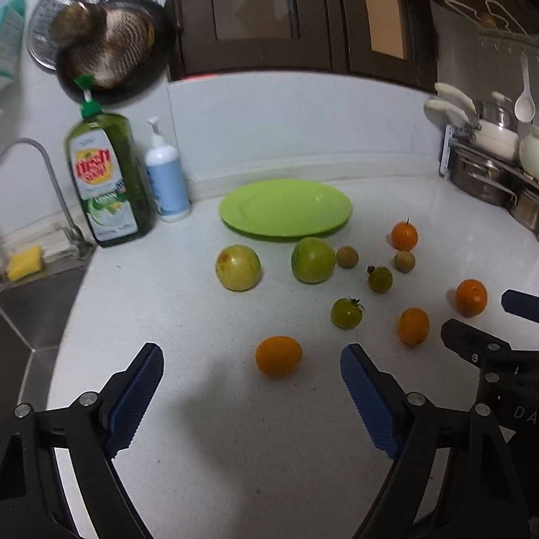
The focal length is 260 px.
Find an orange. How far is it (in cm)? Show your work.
Position in the image: (279, 355)
Edges: (254, 357), (302, 357)
Size in the image = 302 - 254 = 48 px
Real size ≈ 3.8 cm
Distance = focal length · real size / size in the image = 260 · 3.8 / 48 = 20.6 cm
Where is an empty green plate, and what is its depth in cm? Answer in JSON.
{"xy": [285, 208], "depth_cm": 43.6}
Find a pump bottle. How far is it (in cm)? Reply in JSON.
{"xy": [167, 179], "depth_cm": 39.2}
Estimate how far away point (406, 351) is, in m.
0.206
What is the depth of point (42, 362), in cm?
47.6
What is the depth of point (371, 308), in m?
0.253
